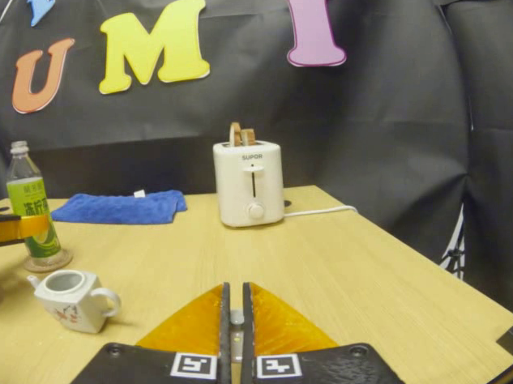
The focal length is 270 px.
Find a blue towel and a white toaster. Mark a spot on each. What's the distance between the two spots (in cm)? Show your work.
Blue towel: at (150, 210), depth: about 62.9 cm
White toaster: at (247, 165), depth: about 48.2 cm
Gap in the image plane: about 25.3 cm
Depth gap = 62.9 - 48.2 = 14.7 cm
Total distance = sqrt(gap in the image plane^2 + depth gap^2) = sqrt(25.3^2 + 14.7^2) = 29.3 cm
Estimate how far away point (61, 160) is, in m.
0.798
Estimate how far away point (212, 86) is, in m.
0.695
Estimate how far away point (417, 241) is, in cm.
70.8
